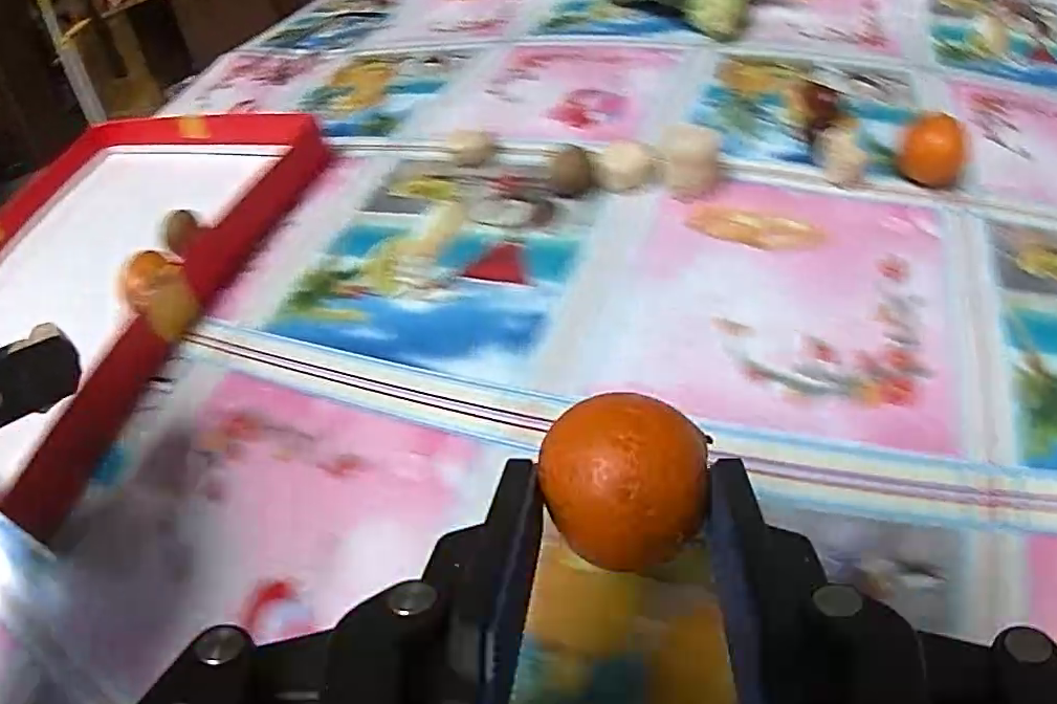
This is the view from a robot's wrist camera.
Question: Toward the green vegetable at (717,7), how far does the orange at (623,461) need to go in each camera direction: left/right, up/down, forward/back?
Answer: right: 62mm, up: 221mm, forward: 272mm

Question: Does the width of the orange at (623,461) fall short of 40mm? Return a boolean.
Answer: true

